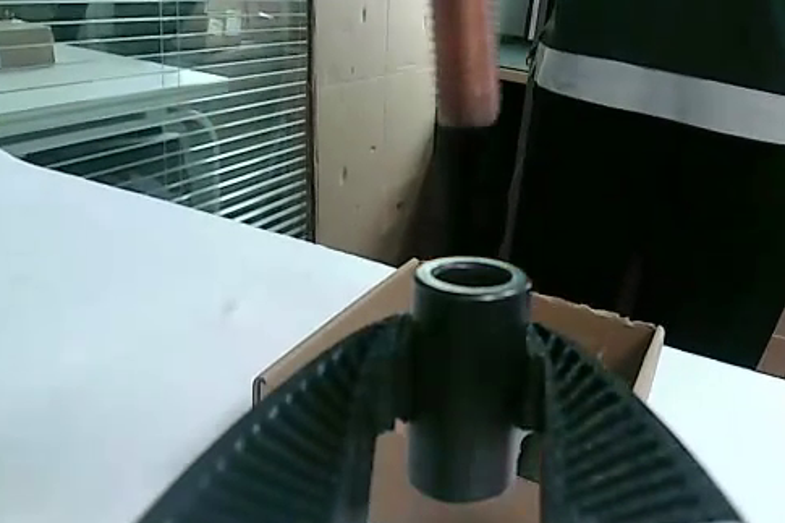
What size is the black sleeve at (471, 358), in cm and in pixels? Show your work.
Real span ~ 4.5 cm
Edges: (471, 258), (471, 502)
Span in the image = 502 - 258 = 244 px
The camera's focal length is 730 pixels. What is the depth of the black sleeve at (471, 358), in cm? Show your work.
Distance = focal length * real span / span in the image = 730 * 4.5 / 244 = 13.5 cm
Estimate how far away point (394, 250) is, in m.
1.553
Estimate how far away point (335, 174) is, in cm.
128.0
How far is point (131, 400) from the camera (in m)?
0.372
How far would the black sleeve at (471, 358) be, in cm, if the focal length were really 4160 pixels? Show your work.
Distance = focal length * real span / span in the image = 4160 * 4.5 / 244 = 76.7 cm
